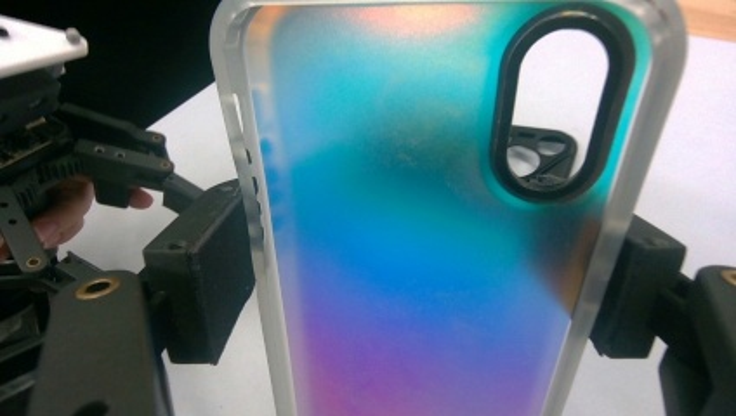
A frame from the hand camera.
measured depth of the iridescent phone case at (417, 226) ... 8.1 centimeters
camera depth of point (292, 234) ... 8.6 centimeters
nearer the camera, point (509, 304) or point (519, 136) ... point (509, 304)
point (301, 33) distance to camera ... 6.9 centimeters
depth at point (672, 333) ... 7.2 centimeters
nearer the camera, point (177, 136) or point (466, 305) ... point (466, 305)
